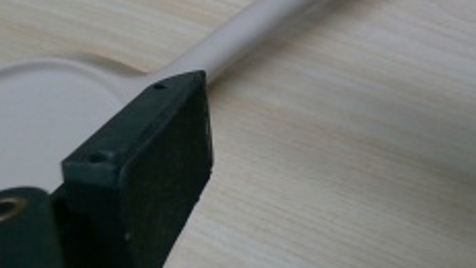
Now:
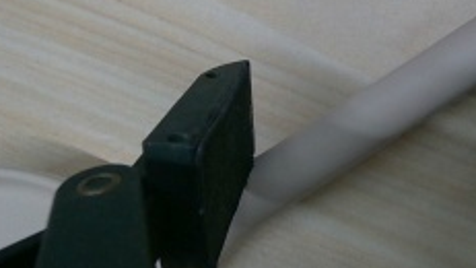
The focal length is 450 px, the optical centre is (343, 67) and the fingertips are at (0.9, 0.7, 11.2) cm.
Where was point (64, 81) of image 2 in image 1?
[97, 14]
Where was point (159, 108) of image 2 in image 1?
[156, 26]
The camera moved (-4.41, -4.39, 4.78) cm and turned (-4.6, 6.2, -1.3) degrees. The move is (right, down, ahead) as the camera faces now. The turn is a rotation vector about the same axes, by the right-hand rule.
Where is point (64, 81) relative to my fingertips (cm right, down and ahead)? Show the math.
Same point in image 1: (97, 14)
Lens distortion: small
With the camera's turn undone = (97, 14) rotated by (4.6, -6.2, 1.3) degrees = (27, -35)
Shift in y = -35 − 81 = -116 px
Pixels from centre = -35 − 67 = -102 px
Depth = (focal length × move down − pixels from centre × move ahead) / shift = (450 × (-4.39) − (-102) × 4.78) / (-116) = (-1975.5 − (-487.56)) / (-116) = -1487.94 / (-116) = 12.8 cm
Right of the camera = (x − centre x) × depth / focal length = (64 − 343) × 12.8 / 450 = -7.9 cm
Down from the camera = (y − centre y) × depth / focal length = (81 − 67) × 12.8 / 450 = 0.4 cm
Offset = (right, down, depth) − fingertips = (-7.9, 0.4, 12.8) − (0.9, 0.7, 11.2) = (-8.8, -0.3, 1.6) cm
Is that point where the fingertips would close? no
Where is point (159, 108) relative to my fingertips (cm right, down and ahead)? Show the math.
Same point in image 1: (156, 26)
Lens distortion: small
With the camera's turn undone = (156, 26) rotated by (4.6, -6.2, 1.3) degrees = (95, -19)
Shift in y = -19 − 108 = -127 px
Pixels from centre = -19 − 67 = -86 px
Depth = (focal length × move down − pixels from centre × move ahead) / shift = (450 × (-4.39) − (-86) × 4.78) / (-127) = (-1975.5 − (-411.08)) / (-127) = -1564.42 / (-127) = 12.3 cm
Right of the camera = (x − centre x) × depth / focal length = (159 − 343) × 12.3 / 450 = -5.0 cm
Down from the camera = (y − centre y) × depth / focal length = (108 − 67) × 12.3 / 450 = 1.1 cm
Offset = (right, down, depth) − fingertips = (-5.0, 1.1, 12.3) − (0.9, 0.7, 11.2) = (-5.9, 0.4, 1.1) cm
Is that point where the fingertips would close? no
